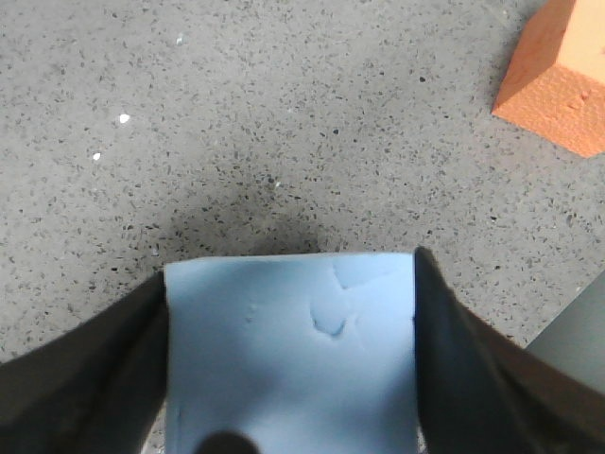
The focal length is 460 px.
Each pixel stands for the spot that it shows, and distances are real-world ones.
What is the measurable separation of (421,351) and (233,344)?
41 millimetres

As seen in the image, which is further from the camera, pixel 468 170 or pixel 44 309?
pixel 468 170

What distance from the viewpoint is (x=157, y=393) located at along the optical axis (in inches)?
3.83

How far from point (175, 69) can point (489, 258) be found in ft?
0.644

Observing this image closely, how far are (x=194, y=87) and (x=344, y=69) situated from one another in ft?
0.274

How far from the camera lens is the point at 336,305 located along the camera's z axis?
0.101 metres

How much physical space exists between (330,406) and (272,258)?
0.033 metres

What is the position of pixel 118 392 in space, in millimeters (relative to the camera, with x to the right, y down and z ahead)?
(-32, 33, 82)

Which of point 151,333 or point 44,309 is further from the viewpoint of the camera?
point 44,309

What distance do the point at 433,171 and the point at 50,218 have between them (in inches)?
7.84

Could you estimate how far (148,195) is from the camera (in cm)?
23.8

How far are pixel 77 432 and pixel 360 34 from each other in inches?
9.63

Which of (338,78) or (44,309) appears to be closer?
(44,309)

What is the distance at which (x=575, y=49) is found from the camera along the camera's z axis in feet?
0.670

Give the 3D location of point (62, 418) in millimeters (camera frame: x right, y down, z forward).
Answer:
(-35, 31, 68)

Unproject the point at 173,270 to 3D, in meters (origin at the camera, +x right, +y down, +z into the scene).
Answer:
(-0.028, 0.014, 0.102)

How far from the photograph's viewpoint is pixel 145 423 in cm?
9.3

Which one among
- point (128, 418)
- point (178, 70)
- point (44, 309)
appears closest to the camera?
point (128, 418)

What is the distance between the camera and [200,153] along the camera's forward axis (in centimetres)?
24.5

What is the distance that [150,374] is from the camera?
0.093 m

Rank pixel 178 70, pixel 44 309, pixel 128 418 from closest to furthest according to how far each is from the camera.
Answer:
pixel 128 418, pixel 44 309, pixel 178 70

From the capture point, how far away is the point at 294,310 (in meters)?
0.100

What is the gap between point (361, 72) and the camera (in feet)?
0.857
